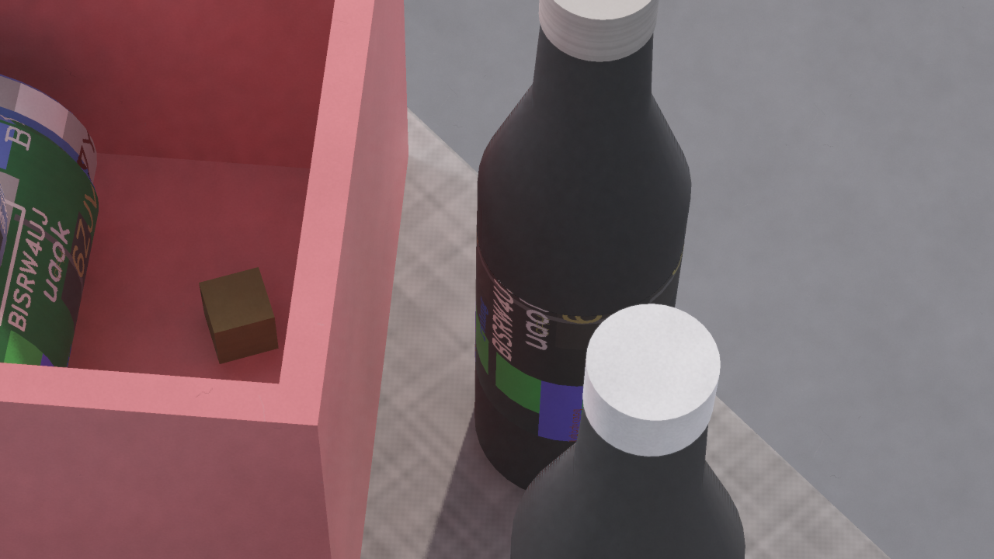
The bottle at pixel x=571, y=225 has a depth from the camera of 0.651 m.
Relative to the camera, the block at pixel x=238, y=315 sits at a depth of 0.786 m.
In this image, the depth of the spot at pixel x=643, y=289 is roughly 0.678 m.
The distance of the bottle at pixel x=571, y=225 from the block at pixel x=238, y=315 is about 0.172 m.
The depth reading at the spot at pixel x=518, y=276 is 0.674 m.
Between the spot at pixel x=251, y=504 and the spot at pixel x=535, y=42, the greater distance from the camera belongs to the spot at pixel x=535, y=42.
